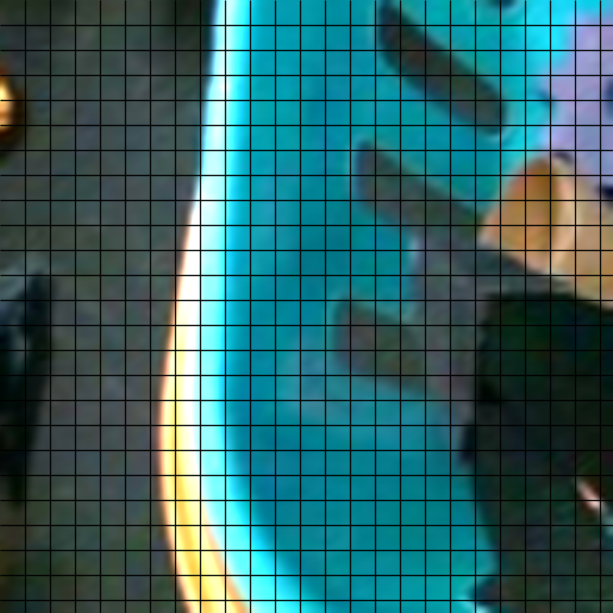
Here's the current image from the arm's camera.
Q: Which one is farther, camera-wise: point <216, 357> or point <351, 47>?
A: Point <351, 47>.
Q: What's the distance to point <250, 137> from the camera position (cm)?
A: 18.4 cm.
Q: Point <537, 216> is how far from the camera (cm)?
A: 24.7 cm.
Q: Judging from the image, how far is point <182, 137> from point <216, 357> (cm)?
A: 16.3 cm.
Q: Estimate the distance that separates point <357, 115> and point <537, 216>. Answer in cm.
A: 5.9 cm.
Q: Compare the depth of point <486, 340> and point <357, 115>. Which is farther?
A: Point <357, 115>.
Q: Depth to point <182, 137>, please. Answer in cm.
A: 32.8 cm.
